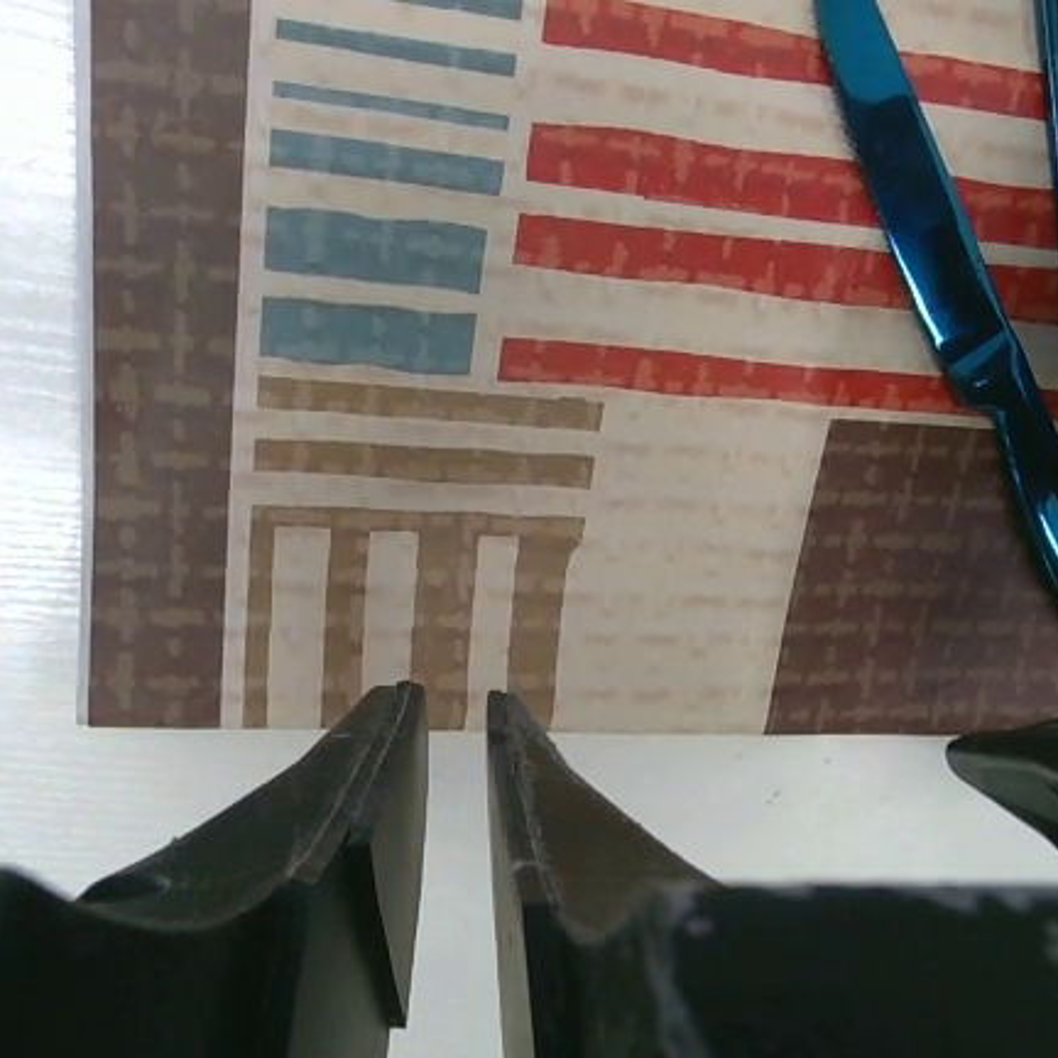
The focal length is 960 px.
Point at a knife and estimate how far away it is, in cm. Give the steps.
Location: (926, 231)
Edge pixels: (935, 348), (1005, 318)
Size in the image = sqrt((1005 - 935)^2 + (348 - 318)^2) = 76 px
Real size: about 1.8 cm
Distance = focal length * real size / size in the image = 960 * 1.8 / 76 = 22.7 cm
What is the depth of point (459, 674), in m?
0.232
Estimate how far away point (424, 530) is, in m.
0.223
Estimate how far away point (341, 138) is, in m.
0.190
